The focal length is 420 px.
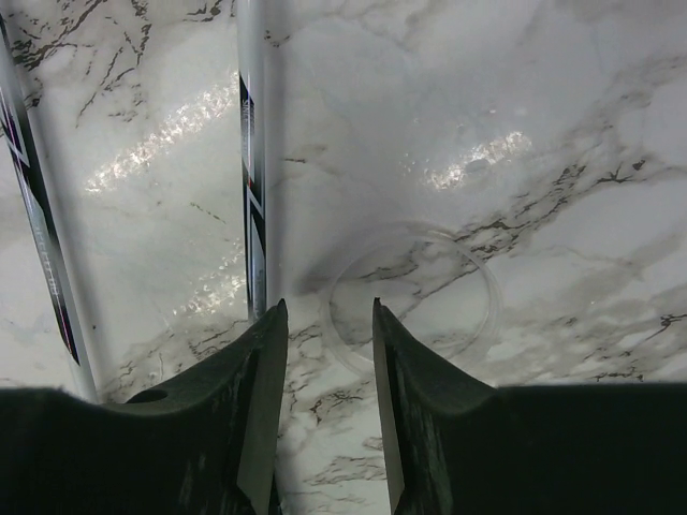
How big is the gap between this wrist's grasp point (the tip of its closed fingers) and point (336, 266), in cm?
1.8

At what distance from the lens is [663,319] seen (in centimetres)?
16.0

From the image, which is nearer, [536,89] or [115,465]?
[115,465]

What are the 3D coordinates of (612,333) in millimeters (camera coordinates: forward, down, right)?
(164, 29, 104)

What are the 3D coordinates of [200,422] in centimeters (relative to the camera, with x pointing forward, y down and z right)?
(6.1, 2.3, -2.1)

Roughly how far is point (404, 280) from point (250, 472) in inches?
3.45

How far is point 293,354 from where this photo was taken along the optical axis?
17.4 centimetres

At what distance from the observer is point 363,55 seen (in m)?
0.123

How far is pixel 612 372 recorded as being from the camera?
172 millimetres

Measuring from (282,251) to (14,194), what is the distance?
9.7 cm

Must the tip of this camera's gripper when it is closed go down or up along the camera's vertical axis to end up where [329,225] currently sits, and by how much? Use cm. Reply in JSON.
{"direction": "up", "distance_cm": 3.1}

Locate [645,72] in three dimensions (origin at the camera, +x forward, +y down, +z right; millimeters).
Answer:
(122, -55, 88)

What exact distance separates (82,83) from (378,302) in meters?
0.120

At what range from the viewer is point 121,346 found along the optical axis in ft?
0.577

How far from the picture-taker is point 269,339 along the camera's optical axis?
11.2 cm

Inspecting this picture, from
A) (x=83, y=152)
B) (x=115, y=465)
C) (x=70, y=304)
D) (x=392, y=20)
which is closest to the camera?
(x=115, y=465)

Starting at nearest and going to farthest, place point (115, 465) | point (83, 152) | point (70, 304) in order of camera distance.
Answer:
point (115, 465), point (83, 152), point (70, 304)

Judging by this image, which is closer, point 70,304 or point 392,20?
point 392,20

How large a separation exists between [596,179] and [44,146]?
182 millimetres

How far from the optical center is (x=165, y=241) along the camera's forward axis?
153 millimetres

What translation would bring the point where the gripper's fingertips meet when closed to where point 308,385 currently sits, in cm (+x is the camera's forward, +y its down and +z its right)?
(3.3, 3.5, -1.0)

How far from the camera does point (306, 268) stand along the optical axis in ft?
0.511

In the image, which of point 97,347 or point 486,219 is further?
point 97,347

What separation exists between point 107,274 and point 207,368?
95mm

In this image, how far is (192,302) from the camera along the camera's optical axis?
16.4 cm

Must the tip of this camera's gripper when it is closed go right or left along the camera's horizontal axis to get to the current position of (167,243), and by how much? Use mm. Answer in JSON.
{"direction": "left", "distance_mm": 59}

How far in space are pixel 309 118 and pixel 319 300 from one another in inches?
2.64
